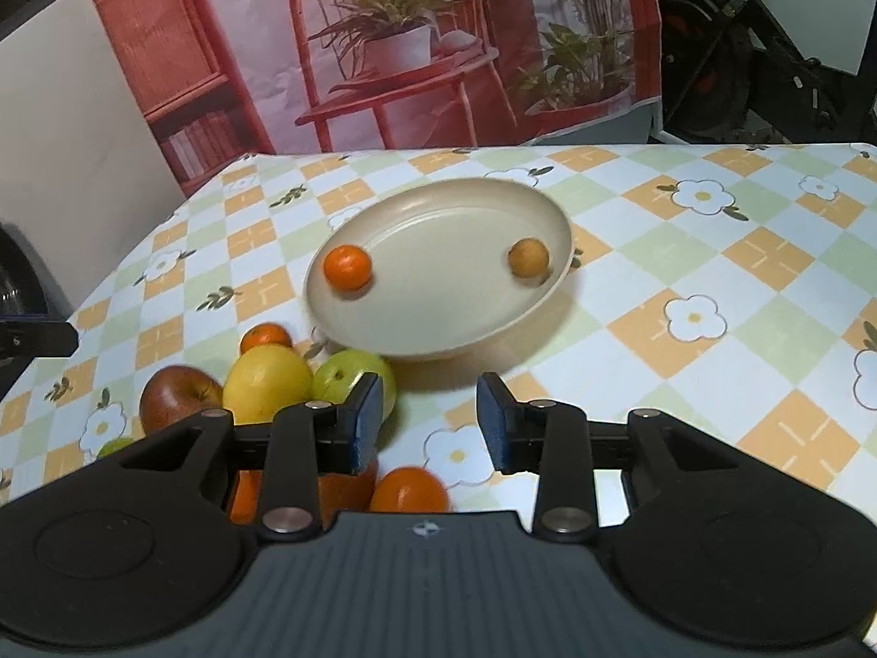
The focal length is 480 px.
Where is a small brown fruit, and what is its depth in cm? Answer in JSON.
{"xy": [526, 258], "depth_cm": 31.1}
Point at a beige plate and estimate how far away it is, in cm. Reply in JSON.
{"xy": [441, 292], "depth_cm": 33.7}
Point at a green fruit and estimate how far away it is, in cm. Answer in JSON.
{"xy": [335, 379], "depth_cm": 24.7}
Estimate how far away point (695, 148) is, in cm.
41.5
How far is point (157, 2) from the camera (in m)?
0.670
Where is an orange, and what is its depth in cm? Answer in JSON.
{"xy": [406, 488], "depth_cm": 19.3}
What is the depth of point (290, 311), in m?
0.370
